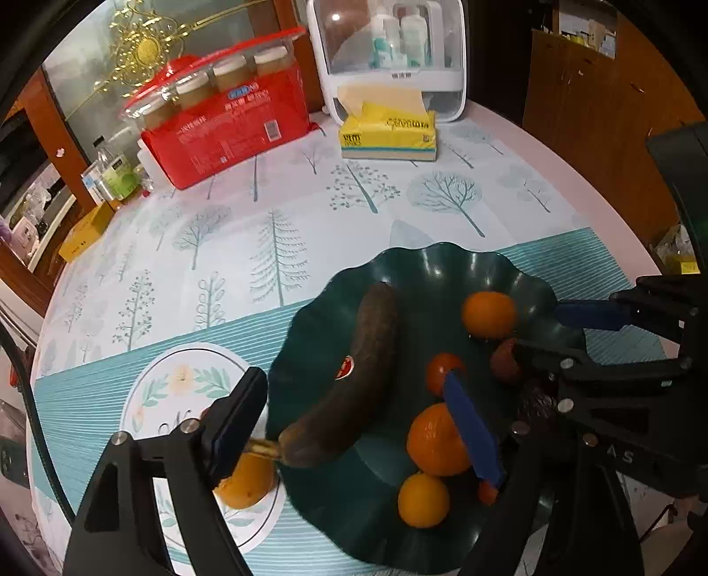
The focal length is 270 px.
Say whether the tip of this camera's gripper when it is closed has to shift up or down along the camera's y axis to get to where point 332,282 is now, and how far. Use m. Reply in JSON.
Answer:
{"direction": "up", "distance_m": 0.049}

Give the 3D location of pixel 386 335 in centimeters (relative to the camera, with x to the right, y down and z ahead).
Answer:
(2.2, 2.3, 17.4)

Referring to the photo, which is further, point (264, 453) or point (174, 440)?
point (264, 453)

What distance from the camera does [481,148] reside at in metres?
0.348

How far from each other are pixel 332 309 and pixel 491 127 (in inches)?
18.63

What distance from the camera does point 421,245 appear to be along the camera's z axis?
0.254 meters

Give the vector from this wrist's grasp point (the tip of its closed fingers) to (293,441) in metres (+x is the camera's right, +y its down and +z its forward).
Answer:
(-0.034, 0.046, 0.009)

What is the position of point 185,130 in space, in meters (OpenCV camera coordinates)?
(-0.269, -0.274, 0.313)

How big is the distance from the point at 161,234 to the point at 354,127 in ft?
1.099

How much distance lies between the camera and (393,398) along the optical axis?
0.582ft

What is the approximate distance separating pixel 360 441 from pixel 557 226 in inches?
12.24

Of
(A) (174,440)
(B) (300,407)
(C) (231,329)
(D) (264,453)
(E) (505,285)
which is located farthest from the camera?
(C) (231,329)

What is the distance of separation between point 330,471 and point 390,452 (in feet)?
0.136

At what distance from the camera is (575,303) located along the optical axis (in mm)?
129

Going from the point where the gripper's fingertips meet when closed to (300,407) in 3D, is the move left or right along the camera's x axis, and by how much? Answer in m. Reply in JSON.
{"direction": "left", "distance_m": 0.035}

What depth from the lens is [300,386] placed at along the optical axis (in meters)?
0.181

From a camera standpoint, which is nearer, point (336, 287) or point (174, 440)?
point (174, 440)

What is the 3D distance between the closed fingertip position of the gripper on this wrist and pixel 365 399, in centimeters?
3.4

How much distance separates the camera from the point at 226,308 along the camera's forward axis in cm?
24.7

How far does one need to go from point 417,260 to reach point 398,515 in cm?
19.1

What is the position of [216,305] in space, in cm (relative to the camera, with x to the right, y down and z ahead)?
(-13.8, 0.5, 25.1)

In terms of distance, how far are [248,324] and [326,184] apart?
20.7 cm

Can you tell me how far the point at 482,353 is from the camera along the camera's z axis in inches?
7.20

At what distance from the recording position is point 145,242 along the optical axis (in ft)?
1.136

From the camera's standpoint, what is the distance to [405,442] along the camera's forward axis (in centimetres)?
16.0

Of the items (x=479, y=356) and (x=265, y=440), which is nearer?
(x=265, y=440)

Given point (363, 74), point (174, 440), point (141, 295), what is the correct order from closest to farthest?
point (174, 440) → point (141, 295) → point (363, 74)
